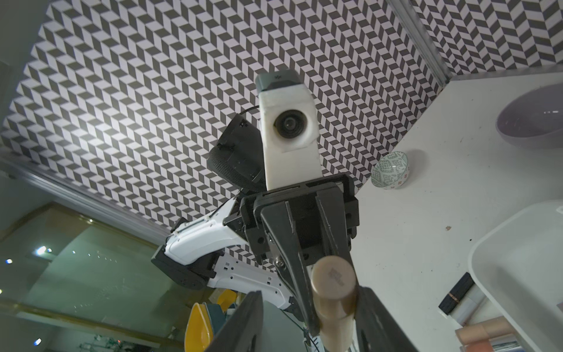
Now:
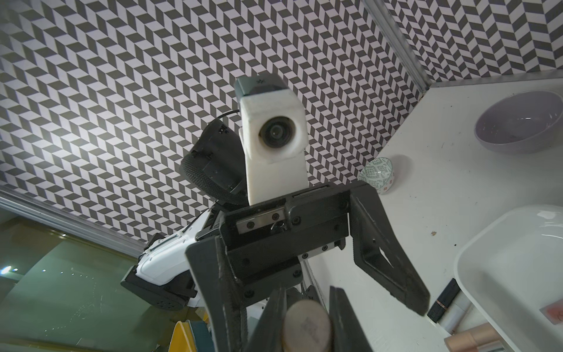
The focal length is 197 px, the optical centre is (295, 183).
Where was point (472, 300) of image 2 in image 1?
[487, 294]
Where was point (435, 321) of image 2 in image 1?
[446, 313]
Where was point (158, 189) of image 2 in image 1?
[180, 178]
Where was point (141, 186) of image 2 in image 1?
[164, 174]
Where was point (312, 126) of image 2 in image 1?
[327, 119]
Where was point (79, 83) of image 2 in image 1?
[112, 77]
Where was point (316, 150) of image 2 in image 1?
[330, 143]
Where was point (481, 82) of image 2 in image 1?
[505, 74]
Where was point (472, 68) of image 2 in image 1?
[497, 60]
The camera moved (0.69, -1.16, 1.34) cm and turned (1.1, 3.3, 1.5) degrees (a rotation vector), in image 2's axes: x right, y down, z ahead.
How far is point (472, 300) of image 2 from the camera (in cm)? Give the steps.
Match in image 1: (487, 294)
Lens distortion: small, but non-square pixels can throw off triangulation
Depth ≈ 27.4 cm
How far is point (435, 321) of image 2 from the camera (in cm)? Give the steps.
Match in image 1: (446, 313)
Lens distortion: small, but non-square pixels can throw off triangulation
Depth ≈ 33.4 cm
